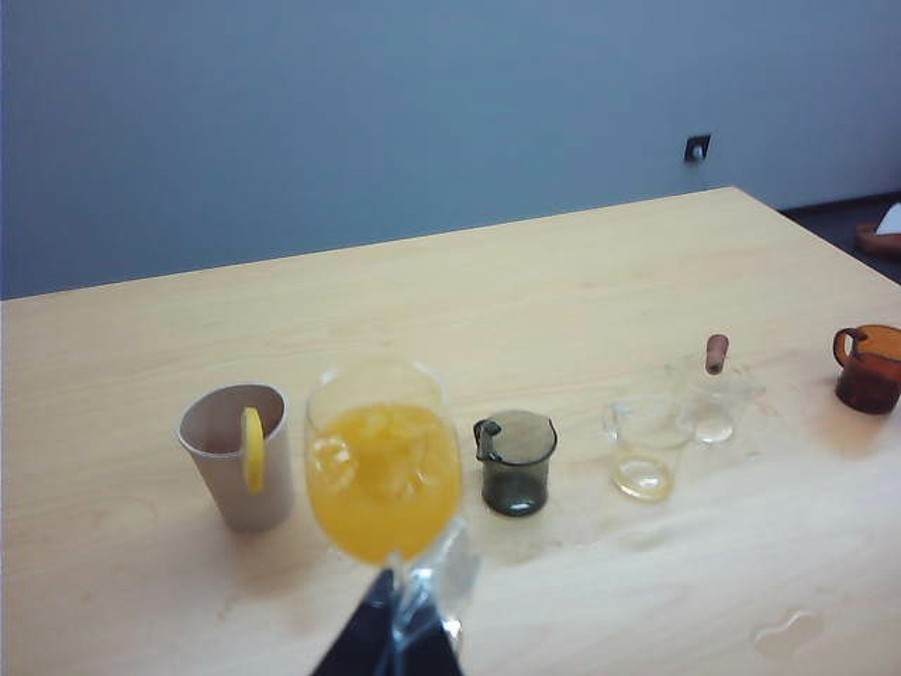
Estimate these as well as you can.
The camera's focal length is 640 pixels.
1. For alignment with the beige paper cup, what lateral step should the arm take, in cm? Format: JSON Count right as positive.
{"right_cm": -17.8}
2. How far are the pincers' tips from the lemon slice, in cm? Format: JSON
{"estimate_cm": 32.2}
